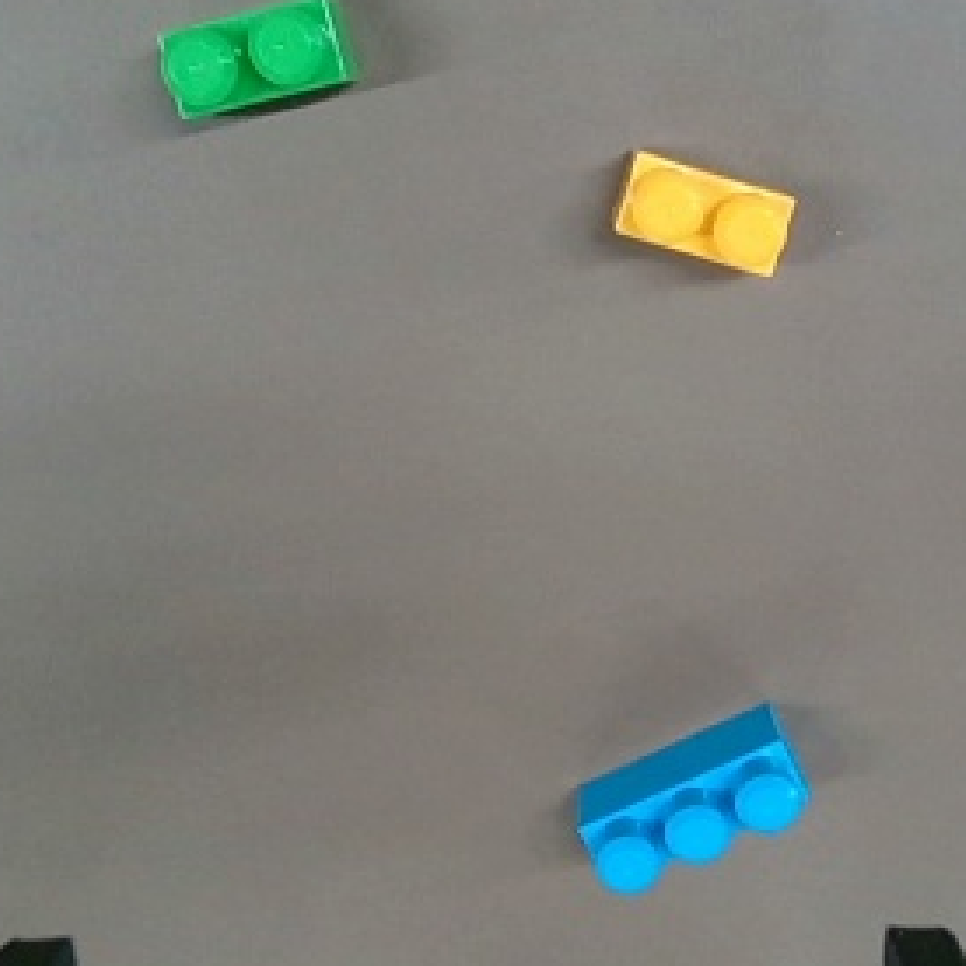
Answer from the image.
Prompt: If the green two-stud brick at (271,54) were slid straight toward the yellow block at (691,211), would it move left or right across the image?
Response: right

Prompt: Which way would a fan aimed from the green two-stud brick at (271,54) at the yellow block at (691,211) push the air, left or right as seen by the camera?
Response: right

